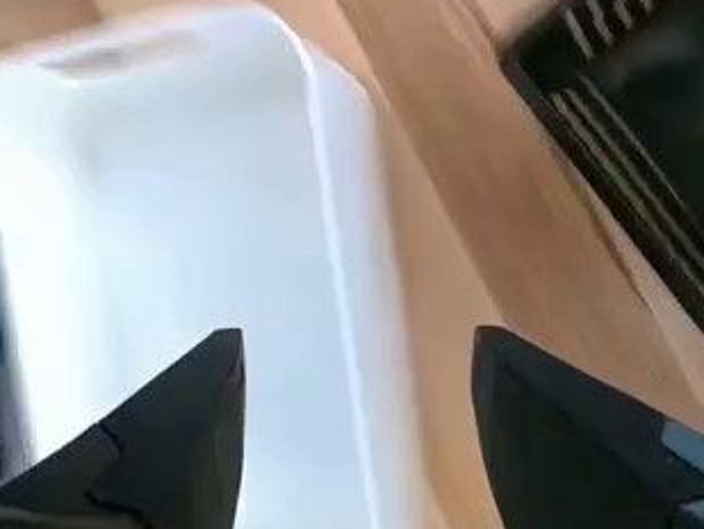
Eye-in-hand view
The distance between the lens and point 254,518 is 307 mm.
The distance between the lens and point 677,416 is 256 mm.
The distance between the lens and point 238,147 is 280 mm.
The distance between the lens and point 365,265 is 240 mm.
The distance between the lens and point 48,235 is 293 mm.
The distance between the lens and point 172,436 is 70 mm.
